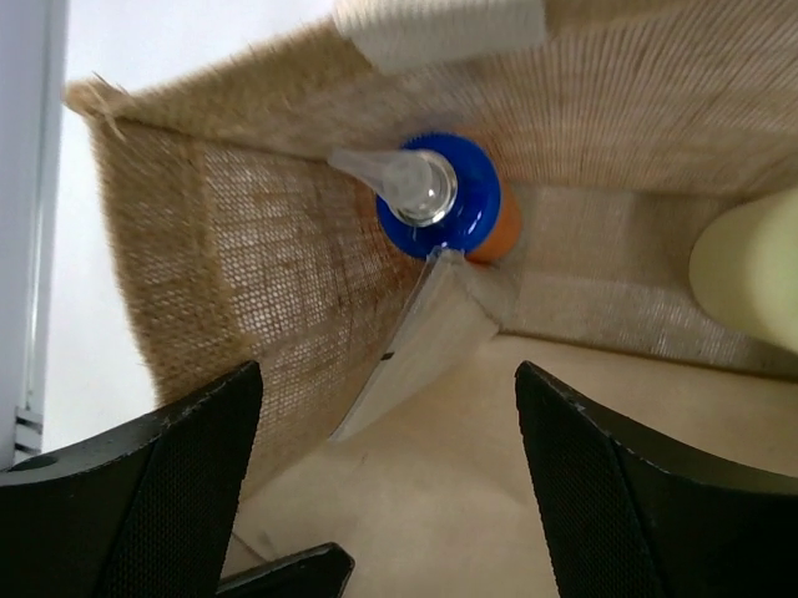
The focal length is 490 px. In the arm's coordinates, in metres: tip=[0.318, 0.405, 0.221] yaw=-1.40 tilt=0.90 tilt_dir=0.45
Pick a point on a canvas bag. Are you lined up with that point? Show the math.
Canvas bag: pixel (632, 118)
Going straight down, the gripper lands at: (396, 365)
Error right in the picture ≈ 0.076 m
Error up in the picture ≈ 0.092 m
Picture right, in the arm's axes = (cos(yaw), sin(yaw)) = (cos(-1.40), sin(-1.40)) = (0.170, -0.985)
Picture up, in the arm's axes = (-sin(yaw), cos(yaw)) = (0.985, 0.170)
Move = error right × picture right + error up × picture up = 0.076 × (0.170, -0.985) + 0.092 × (0.985, 0.170) = (0.104, -0.059) m
Target = tip + move = (0.318, 0.405) + (0.104, -0.059) = (0.422, 0.346) m
Length of the move = √(0.104² + (-0.059)²) = 0.120 m
Lined up (within 0.02 m)? 0.120 ≥ 0.02, so no
